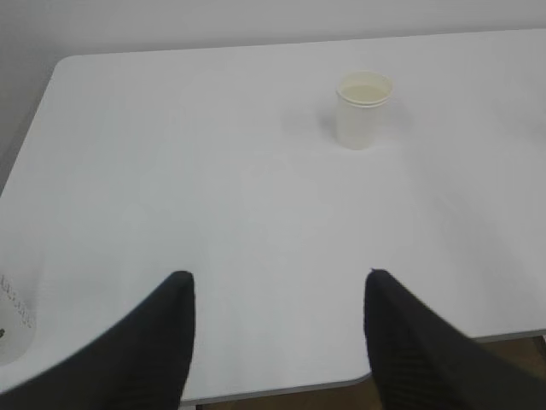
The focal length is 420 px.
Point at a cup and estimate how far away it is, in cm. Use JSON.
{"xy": [363, 90], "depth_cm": 56.5}
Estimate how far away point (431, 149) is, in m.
0.582
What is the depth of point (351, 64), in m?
0.729
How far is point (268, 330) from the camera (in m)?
0.411
